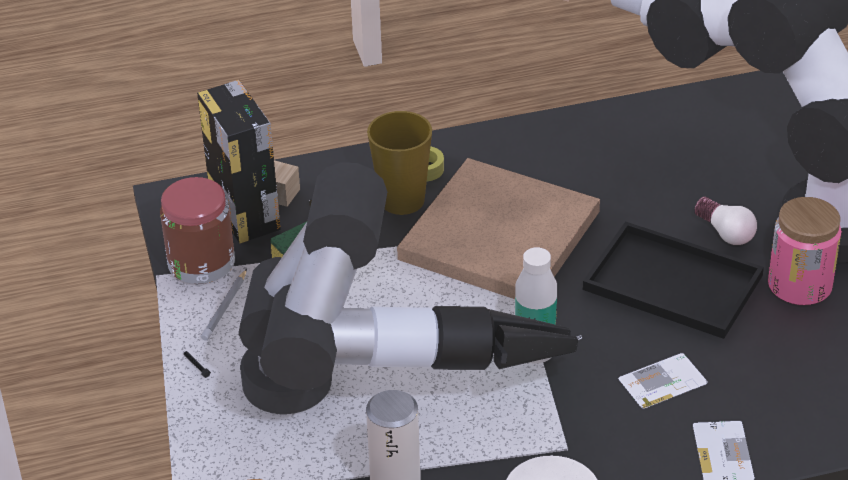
the spot at pixel (730,471) distance to camera = 2.07 m
viewer distance to the spot at pixel (290,148) = 3.87 m
measured depth of the tray at (673,279) = 2.30 m
which farther the cup at (401,158) vs the spot at pixel (297,382) = The cup at (401,158)
the box at (240,158) distance from lens = 2.28 m
distance from the spot at pixel (297,382) to the tray at (673,279) = 0.53 m
